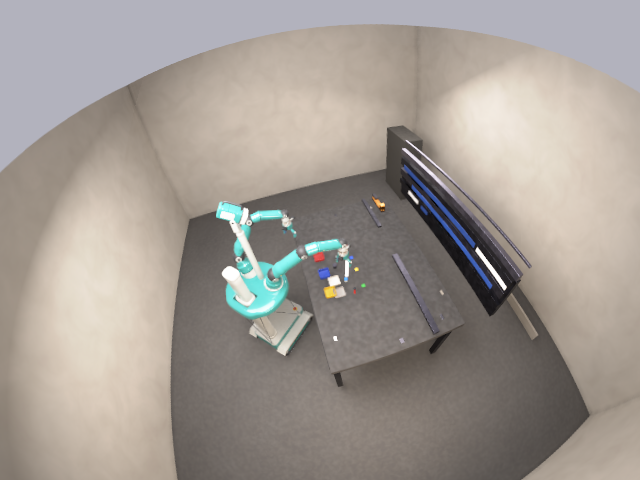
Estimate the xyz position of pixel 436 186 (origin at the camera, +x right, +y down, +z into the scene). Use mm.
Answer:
(1041, -478, 2095)

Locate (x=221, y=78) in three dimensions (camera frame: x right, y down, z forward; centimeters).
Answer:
(-139.1, -228.1, 293.8)

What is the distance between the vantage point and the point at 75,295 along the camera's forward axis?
1.379 meters

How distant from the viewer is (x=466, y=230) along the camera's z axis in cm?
180.6

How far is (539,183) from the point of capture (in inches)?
78.04

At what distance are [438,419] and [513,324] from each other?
143.7 cm

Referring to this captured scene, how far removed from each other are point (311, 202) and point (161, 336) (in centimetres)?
305.2

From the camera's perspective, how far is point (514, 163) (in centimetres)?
227.1

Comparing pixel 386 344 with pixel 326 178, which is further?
pixel 326 178

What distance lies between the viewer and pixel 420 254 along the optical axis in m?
2.239

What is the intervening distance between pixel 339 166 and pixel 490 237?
10.897ft

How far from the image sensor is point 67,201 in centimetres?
144.7

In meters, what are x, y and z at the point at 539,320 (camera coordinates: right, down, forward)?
(2.711, 0.994, 2.235)

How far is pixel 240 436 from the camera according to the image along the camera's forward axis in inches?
75.59

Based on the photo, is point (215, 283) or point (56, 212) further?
point (215, 283)

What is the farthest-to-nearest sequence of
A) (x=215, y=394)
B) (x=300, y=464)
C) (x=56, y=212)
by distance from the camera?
1. (x=215, y=394)
2. (x=300, y=464)
3. (x=56, y=212)

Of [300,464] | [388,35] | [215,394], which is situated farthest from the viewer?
[388,35]

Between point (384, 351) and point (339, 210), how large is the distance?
160.1 cm

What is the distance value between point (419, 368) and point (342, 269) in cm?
131.4

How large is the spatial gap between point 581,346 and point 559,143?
7.061 ft

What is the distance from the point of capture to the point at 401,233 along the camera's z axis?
8.033 ft

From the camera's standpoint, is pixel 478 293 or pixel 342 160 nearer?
pixel 478 293

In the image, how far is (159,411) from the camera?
6.211 ft
